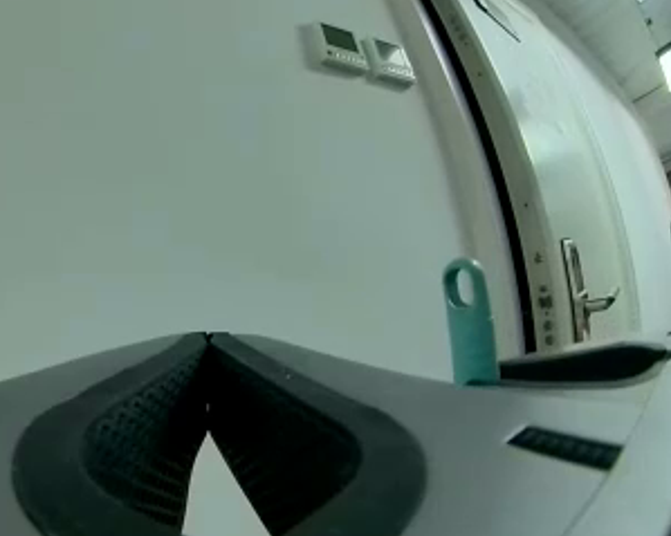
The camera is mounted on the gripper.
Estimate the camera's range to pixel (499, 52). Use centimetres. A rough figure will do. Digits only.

74

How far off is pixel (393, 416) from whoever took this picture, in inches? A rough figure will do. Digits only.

3

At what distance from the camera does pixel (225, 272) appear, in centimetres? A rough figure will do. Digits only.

33

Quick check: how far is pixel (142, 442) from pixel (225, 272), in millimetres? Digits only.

269

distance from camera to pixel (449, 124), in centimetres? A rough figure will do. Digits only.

62

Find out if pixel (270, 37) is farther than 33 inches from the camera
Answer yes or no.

no

